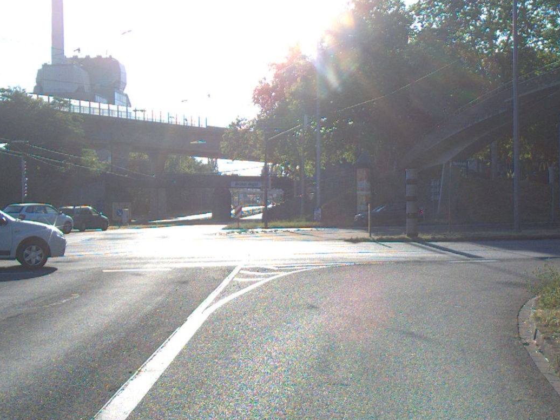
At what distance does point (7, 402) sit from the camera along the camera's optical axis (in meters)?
6.82

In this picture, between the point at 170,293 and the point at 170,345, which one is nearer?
the point at 170,345

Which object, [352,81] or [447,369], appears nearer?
[447,369]

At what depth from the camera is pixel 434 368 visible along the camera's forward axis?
8.16 metres

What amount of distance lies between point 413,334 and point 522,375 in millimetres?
2438

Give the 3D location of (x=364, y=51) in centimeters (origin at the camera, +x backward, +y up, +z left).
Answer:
(-7707, 1343, -756)

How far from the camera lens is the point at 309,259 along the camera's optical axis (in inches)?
890

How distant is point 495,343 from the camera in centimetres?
952

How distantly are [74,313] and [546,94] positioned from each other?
35.6 meters

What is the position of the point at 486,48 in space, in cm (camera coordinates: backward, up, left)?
(-7196, 1279, -1724)

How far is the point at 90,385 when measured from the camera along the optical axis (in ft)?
24.3

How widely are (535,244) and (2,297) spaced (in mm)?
19408

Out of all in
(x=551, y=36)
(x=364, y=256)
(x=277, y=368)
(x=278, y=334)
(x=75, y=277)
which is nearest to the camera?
(x=277, y=368)

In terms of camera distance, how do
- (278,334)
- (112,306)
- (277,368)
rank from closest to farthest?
(277,368), (278,334), (112,306)

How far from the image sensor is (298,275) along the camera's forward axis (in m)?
17.9

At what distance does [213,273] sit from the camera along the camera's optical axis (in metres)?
18.5

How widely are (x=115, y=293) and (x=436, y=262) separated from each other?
952cm

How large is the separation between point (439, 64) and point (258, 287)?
5910cm

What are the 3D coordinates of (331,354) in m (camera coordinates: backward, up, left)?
(-8.87, -1.40, -0.53)

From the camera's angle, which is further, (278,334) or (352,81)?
(352,81)

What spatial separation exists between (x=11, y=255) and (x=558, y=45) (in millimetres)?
63196

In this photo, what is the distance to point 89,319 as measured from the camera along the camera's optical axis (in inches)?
457

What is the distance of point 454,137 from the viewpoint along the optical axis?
6482 cm
